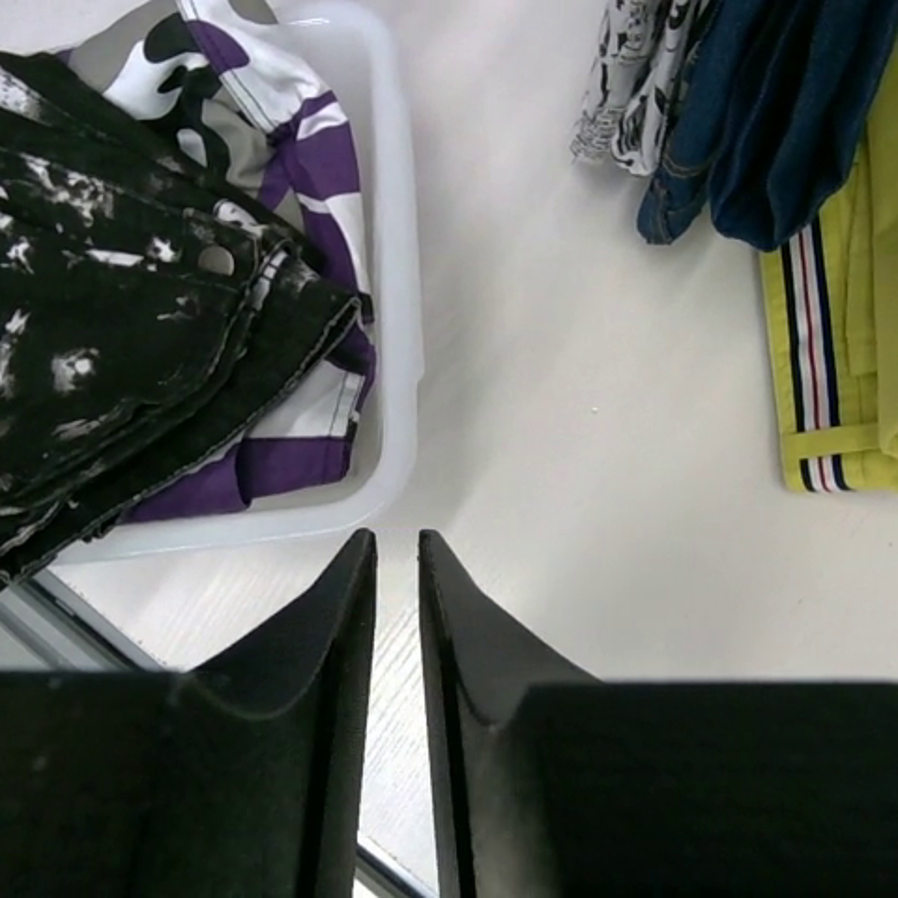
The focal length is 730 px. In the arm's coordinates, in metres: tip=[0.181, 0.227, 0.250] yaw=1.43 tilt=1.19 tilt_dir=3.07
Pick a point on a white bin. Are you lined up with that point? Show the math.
White bin: at (345, 42)
Where the gripper would land if lowered vertically: (490, 620)
Gap right in the image ~ -0.050 m
Gap up in the image ~ 0.265 m
Image right, in the arm's axes = (cos(yaw), sin(yaw)) = (cos(1.43), sin(1.43)) = (0.140, 0.990)
Image up, in the arm's axes = (-sin(yaw), cos(yaw)) = (-0.990, 0.140)
Move = gap right * image right + gap up * image up = -0.050 * (0.140, 0.990) + 0.265 * (-0.990, 0.140) = (-0.269, -0.012) m
Goal = tip + move = (0.181, 0.227) + (-0.269, -0.012) = (-0.088, 0.215) m
Distance to move = sqrt((-0.269)**2 + (-0.012)**2) = 0.269 m
Lined up (within 0.02 m)? 0.269 >= 0.02, so no
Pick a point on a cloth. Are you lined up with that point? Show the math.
Cloth: at (880, 294)
Where the gripper would land if lowered vertically: (490, 620)
Gap right in the image ~ 0.179 m
Gap up in the image ~ 0.128 m
Image right, in the arm's axes = (cos(yaw), sin(yaw)) = (cos(1.43), sin(1.43)) = (0.140, 0.990)
Image up, in the arm's axes = (-sin(yaw), cos(yaw)) = (-0.990, 0.140)
Move = gap right * image right + gap up * image up = 0.179 * (0.140, 0.990) + 0.128 * (-0.990, 0.140) = (-0.102, 0.195) m
Goal = tip + move = (0.181, 0.227) + (-0.102, 0.195) = (0.079, 0.422) m
Distance to move = sqrt((-0.102)**2 + 0.195**2) = 0.220 m
Lined up (within 0.02 m)? 0.220 >= 0.02, so no
